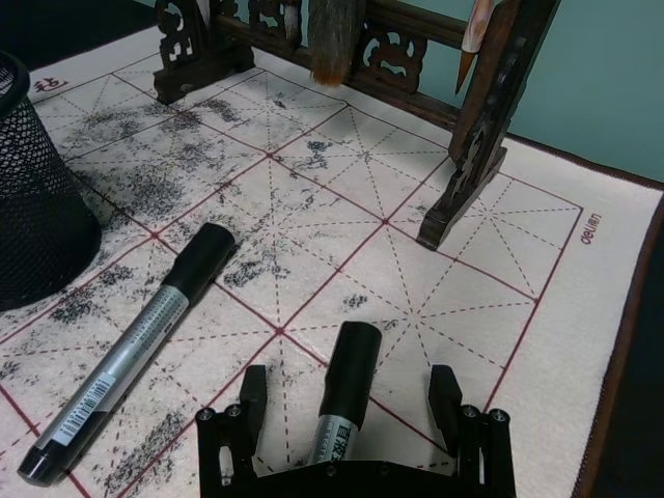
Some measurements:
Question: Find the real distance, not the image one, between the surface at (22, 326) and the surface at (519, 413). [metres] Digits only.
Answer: 0.239

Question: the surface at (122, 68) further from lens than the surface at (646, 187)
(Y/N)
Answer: Y

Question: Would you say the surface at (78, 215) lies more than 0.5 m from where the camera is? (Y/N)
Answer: N

